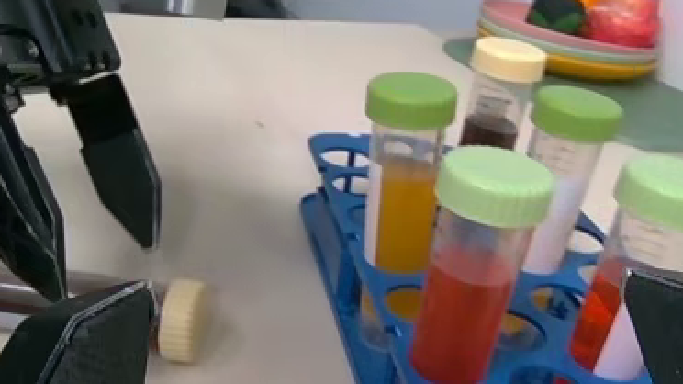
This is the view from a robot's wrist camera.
Is the green cap at (x=492, y=186) less broad than 0.063 meters?
=> yep
Assuming the camera doesn't move, which way should the green cap at (x=492, y=186) be pushed sideways so it sits in the horizontal centre of the image?
=> left
